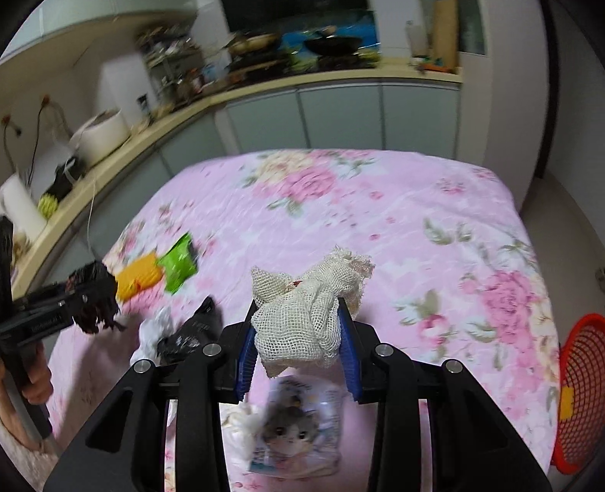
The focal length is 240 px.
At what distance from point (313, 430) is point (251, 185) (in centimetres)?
33.4

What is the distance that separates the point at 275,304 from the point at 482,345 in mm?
173

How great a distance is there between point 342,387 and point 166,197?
42.6 centimetres

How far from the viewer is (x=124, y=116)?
78.1 centimetres

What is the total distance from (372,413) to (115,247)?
453 millimetres

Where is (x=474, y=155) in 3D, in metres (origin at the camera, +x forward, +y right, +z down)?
(0.751, 0.725, -0.380)

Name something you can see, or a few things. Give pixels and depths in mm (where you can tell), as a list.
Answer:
- cream mesh net [308,311]
- red mesh basket [582,392]
- cartoon-cat packet [297,427]: 114 mm

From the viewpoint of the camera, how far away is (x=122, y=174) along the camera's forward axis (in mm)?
552

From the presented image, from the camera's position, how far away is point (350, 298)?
13.1 centimetres

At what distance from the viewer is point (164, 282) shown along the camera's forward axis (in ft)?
0.852

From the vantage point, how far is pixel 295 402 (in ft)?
0.418

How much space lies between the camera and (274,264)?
0.248 meters

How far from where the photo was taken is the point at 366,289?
8.08 inches

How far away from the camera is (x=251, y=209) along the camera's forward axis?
31.9cm

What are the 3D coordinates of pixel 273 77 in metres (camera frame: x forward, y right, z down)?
(0.941, -0.136, -0.826)

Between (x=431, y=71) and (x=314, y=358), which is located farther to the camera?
(x=431, y=71)

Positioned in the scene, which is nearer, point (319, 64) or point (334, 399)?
point (334, 399)

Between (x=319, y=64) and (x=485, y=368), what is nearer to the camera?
(x=485, y=368)
